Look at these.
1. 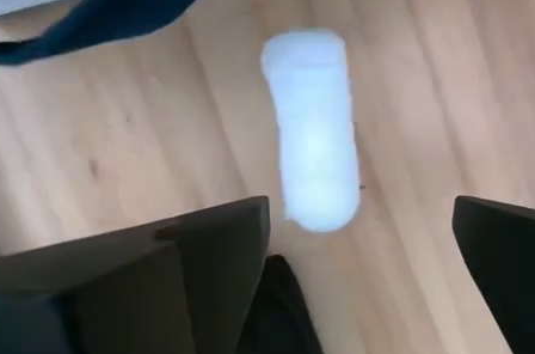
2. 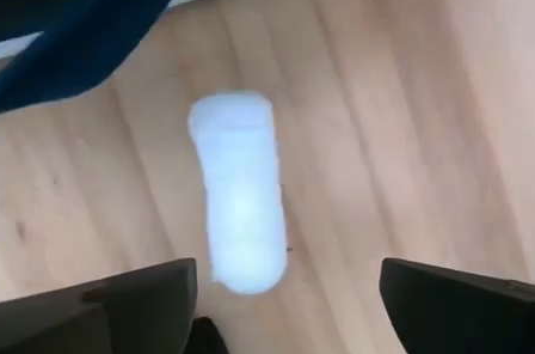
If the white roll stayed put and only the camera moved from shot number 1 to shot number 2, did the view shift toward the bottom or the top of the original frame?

the top

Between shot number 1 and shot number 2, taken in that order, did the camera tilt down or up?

up

